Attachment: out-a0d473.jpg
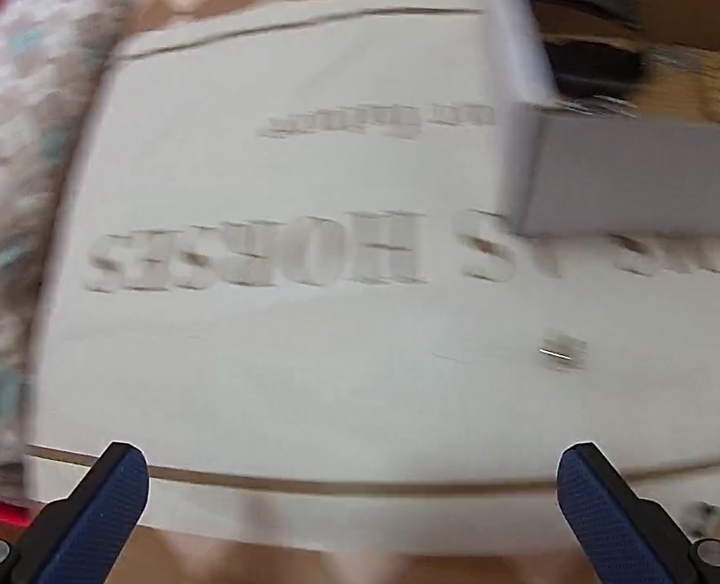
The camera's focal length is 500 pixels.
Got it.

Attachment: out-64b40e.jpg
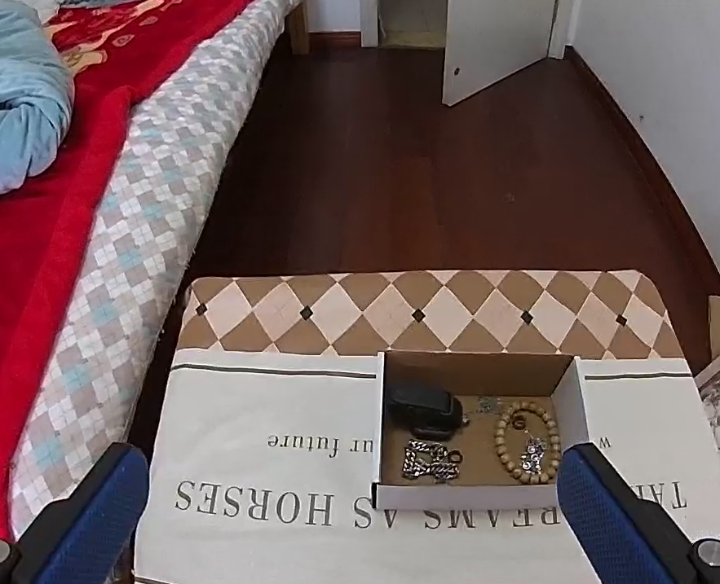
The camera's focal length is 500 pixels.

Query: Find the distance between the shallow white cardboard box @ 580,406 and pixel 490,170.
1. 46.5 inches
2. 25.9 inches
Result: 1
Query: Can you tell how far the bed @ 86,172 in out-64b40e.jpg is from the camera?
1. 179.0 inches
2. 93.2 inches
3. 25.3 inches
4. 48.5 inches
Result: 3
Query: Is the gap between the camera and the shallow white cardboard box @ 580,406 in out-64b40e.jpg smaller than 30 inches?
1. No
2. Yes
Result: 2
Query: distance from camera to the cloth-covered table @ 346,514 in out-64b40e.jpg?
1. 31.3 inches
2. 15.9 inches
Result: 2
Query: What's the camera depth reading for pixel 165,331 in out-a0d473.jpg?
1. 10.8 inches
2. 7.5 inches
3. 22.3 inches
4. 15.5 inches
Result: 2
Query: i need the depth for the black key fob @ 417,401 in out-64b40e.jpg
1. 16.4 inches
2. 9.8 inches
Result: 1
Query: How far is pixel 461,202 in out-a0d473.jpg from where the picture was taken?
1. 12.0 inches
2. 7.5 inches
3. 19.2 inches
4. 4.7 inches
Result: 2
